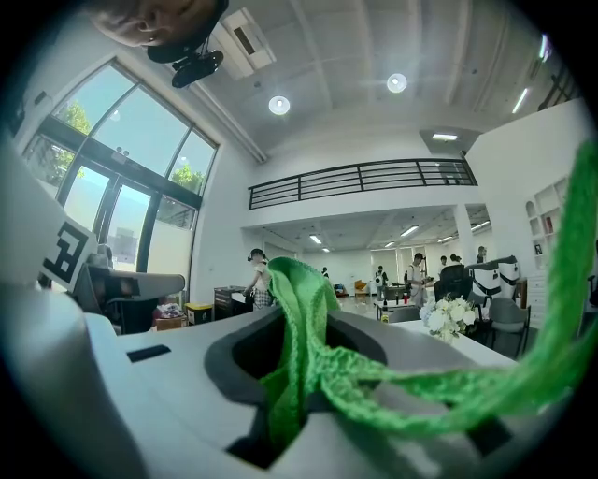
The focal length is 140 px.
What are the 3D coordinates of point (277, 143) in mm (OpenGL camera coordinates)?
(-605, 2930, -3907)

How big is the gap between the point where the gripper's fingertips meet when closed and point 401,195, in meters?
3.239

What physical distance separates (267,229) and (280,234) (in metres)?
0.682

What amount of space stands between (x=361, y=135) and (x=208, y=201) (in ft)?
14.040

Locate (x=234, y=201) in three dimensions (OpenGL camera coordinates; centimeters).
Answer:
(-160.9, 92.4, -340.4)

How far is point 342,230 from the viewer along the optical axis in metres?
4.387

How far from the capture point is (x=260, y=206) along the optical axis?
377.2 centimetres

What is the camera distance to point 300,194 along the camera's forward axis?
11.018 feet

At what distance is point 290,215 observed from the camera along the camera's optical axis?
3.160 meters

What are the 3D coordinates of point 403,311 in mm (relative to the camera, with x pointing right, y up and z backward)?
(1110, -766, -1159)

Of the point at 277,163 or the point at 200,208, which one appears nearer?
the point at 200,208

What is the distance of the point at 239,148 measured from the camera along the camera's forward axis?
3.598 m

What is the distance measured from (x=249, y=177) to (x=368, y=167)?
332.3 cm

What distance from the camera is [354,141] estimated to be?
10.668 ft

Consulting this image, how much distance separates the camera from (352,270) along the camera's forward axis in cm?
619.6

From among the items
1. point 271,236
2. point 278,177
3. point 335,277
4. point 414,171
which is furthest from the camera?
point 335,277

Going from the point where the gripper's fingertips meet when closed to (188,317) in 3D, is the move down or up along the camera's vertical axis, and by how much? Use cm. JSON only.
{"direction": "down", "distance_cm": 132.0}

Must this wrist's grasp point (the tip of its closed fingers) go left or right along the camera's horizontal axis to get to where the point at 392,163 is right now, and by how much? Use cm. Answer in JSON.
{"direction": "right", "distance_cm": 227.7}

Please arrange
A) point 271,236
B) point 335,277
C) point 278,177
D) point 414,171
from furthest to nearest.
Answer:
point 335,277
point 271,236
point 278,177
point 414,171

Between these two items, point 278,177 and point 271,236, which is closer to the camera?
point 278,177

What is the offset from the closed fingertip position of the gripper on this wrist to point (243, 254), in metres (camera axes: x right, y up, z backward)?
(-1.412, -0.391, -3.514)

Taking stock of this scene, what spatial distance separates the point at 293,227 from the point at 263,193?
1.407 metres

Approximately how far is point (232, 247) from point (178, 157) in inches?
95.27

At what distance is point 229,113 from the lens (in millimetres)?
2628

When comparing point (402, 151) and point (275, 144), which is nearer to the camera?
point (402, 151)

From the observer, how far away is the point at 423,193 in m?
2.225

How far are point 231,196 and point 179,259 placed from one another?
1899mm
